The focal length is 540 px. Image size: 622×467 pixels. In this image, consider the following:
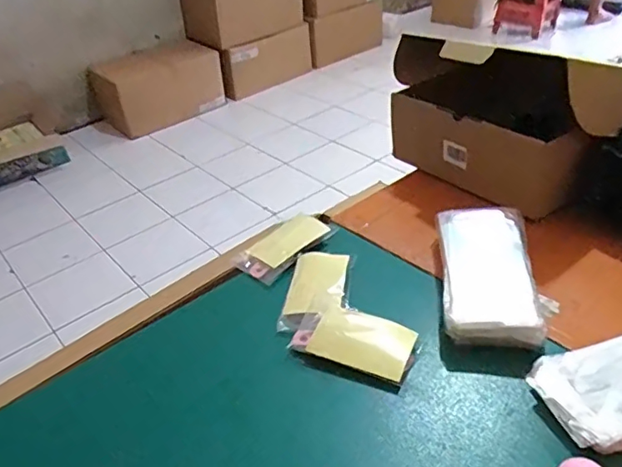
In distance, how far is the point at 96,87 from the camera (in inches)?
97.96

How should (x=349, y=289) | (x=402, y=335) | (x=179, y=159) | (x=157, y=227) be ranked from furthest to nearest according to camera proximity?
(x=179, y=159), (x=157, y=227), (x=349, y=289), (x=402, y=335)

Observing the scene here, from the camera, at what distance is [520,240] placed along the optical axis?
22.28 inches

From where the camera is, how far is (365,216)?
700 mm

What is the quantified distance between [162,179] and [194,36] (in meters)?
0.798

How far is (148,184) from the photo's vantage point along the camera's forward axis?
2405mm

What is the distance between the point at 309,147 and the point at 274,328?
6.852 ft

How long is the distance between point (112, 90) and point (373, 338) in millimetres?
2430

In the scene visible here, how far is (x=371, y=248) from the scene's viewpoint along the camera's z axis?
2.080 ft

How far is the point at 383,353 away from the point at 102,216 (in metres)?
1.951

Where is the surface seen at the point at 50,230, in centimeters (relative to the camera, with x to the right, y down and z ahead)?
(-102.8, -1.2, 212.9)

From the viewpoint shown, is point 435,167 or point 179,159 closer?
point 435,167

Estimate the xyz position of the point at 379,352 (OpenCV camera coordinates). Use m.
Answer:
(0.062, 0.108, 0.490)

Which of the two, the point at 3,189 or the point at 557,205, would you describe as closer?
the point at 557,205

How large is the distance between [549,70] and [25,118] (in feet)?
8.595

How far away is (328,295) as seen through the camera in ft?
1.844

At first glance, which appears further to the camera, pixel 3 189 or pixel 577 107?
pixel 3 189

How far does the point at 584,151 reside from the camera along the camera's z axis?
23.78 inches

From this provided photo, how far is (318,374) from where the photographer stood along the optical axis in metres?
0.501

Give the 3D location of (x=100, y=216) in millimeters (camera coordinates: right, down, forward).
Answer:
(-863, -70, 2212)

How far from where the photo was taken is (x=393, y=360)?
1.593ft

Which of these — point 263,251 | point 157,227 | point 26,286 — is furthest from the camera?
point 157,227

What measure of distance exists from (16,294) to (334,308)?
1.728m
